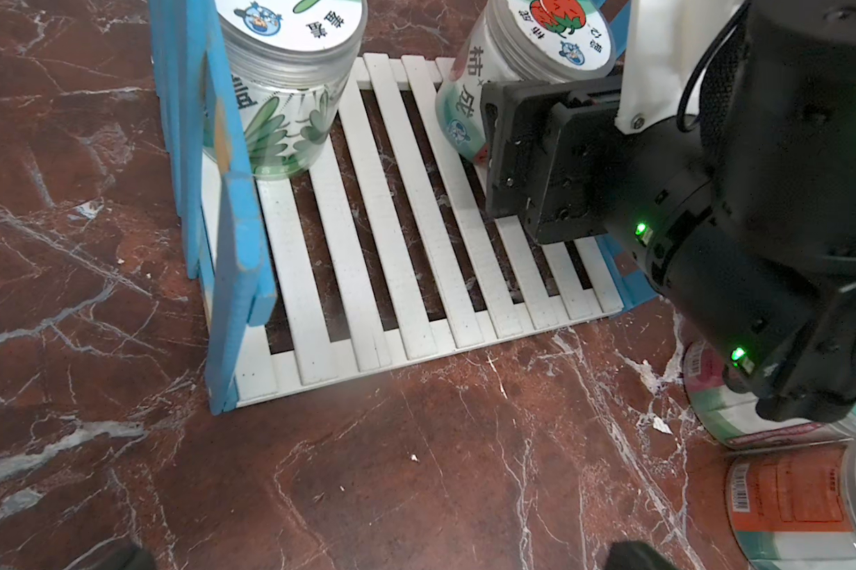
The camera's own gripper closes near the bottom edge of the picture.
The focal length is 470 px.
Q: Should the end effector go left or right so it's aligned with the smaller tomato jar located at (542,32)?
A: Right
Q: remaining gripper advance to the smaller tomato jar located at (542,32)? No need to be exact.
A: 24 cm
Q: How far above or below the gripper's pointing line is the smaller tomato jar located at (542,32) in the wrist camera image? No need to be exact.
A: 10 cm up
